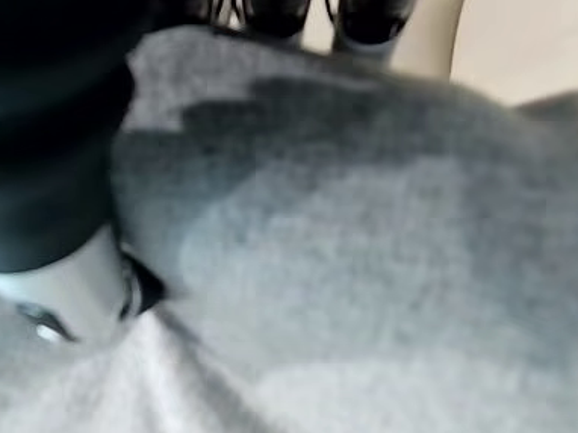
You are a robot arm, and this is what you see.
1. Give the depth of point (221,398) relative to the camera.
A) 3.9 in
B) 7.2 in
A
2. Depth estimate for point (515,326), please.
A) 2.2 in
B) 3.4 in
B
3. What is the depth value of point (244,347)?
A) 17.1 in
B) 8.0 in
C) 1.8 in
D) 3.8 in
D
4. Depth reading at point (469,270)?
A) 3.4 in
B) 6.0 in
A
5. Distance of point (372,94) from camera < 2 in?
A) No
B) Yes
A
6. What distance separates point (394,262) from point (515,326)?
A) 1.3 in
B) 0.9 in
B
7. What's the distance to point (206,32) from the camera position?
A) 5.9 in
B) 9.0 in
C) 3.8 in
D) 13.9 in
C
